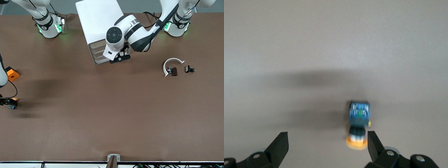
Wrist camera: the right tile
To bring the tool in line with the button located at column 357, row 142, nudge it right.
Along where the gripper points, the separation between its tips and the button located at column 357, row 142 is 6.1cm.
